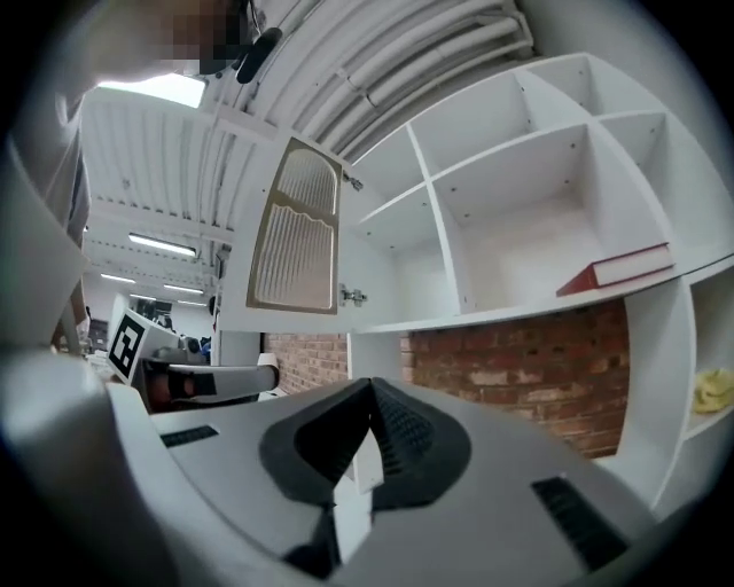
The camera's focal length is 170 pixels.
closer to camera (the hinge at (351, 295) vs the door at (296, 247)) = door
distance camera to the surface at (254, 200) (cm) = 32.2
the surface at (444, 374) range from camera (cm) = 54.5
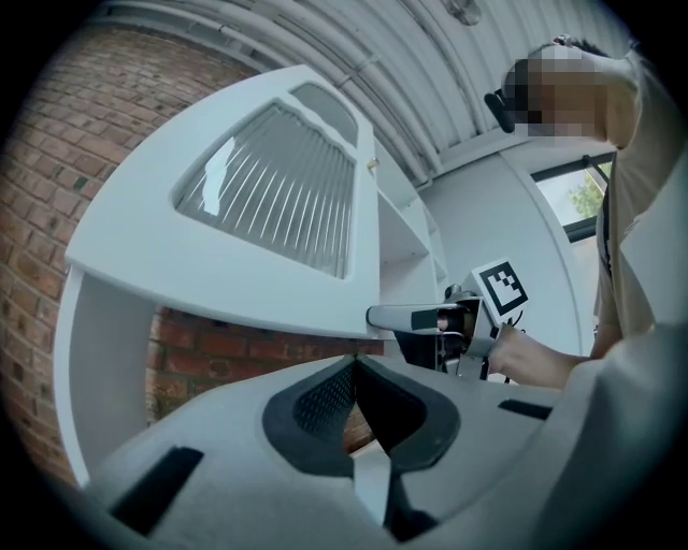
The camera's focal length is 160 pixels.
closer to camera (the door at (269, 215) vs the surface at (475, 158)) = door at (269, 215)
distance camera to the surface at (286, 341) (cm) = 41.8
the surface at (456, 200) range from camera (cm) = 115.0
